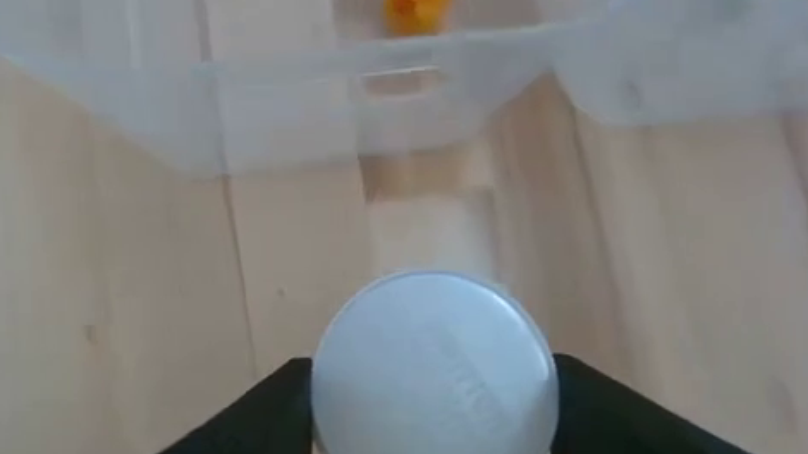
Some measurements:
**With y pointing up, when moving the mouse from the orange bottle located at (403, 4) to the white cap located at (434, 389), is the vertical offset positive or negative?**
Negative.

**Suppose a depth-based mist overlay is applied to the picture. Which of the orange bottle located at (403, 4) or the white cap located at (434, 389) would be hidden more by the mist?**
The orange bottle.

